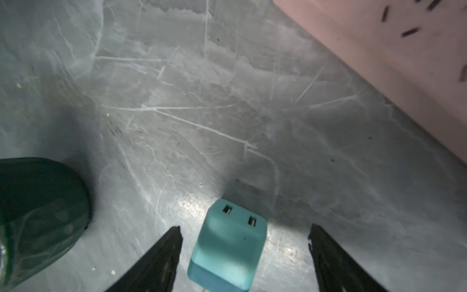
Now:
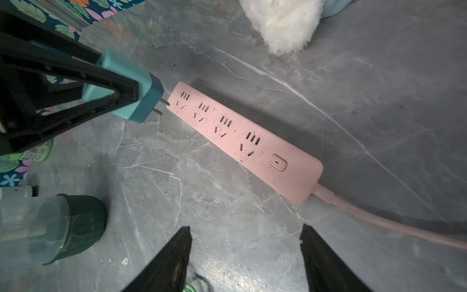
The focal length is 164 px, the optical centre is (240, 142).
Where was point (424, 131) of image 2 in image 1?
out of view
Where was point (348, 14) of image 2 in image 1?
out of view
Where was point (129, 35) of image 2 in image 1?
out of view
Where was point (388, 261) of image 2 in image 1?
out of view
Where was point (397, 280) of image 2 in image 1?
out of view
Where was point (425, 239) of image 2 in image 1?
out of view
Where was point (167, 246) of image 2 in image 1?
on the gripper
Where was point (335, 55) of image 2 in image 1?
out of view
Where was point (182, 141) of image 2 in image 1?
[280, 79]
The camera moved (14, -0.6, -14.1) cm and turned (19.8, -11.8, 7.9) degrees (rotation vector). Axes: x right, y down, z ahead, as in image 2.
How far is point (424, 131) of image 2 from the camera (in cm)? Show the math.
In image 1: out of view, so can't triangulate
Depth by eye ~ 14.3 cm
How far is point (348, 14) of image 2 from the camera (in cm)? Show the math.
In image 1: out of view, so can't triangulate
Depth by eye ~ 19.5 cm
